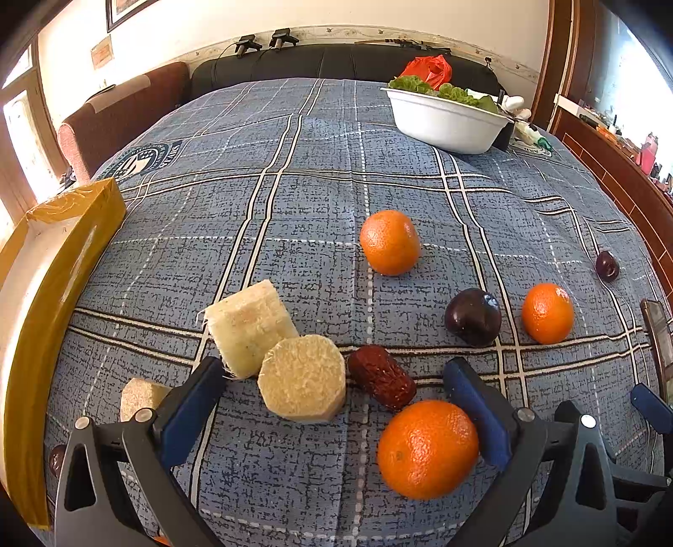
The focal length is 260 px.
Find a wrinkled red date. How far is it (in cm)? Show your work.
Pixel: (382, 383)
Endpoints: (366, 392), (397, 361)
Apparent size = √((397 - 366)² + (392 - 361)²) = 44 px
True size ≈ 1.7 cm
Distance from the camera = focal length · true size / apparent size = 260 · 1.7 / 44 = 10.0 cm
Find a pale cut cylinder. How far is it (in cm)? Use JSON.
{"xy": [303, 379], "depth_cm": 8.0}
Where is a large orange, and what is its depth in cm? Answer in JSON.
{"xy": [428, 449], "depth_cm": 6.7}
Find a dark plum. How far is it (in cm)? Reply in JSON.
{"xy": [473, 317], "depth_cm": 10.6}
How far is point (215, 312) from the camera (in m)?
0.091
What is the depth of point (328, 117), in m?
0.307
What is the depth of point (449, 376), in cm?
10.0
